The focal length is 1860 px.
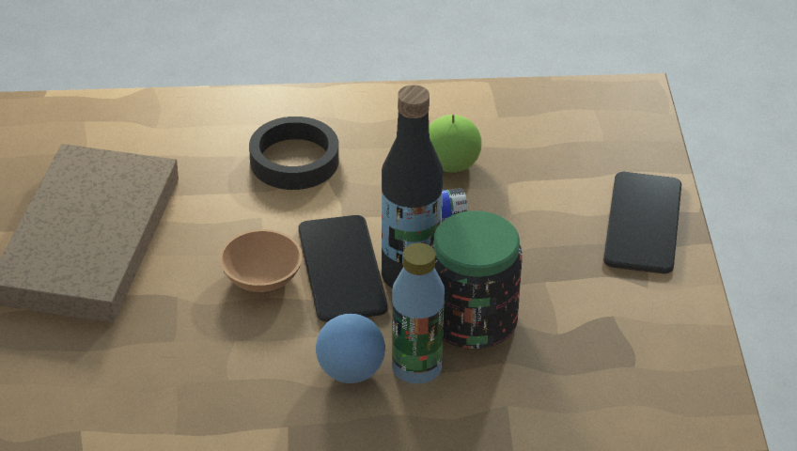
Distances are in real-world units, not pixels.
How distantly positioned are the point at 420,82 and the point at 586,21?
4.435 ft

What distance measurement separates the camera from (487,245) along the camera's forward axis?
5.842ft

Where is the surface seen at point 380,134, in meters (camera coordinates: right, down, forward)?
(-0.021, -0.101, 2.084)

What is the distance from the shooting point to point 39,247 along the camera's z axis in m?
1.896

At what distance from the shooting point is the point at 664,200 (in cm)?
199.1

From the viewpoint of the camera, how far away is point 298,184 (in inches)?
79.04

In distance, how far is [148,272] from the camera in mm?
1913

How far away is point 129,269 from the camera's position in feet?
6.175

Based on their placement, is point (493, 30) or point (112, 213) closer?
point (112, 213)

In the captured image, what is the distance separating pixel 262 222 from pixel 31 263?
249 millimetres

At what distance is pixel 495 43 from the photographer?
339.7cm

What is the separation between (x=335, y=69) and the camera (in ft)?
10.938

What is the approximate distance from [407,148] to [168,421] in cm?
34.4

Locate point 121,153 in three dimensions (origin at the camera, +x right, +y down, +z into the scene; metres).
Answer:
(-0.298, -0.078, 2.009)

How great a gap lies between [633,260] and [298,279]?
0.346m

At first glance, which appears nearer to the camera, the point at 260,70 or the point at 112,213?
the point at 112,213

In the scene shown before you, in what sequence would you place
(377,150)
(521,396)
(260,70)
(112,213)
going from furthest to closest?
(260,70), (377,150), (112,213), (521,396)
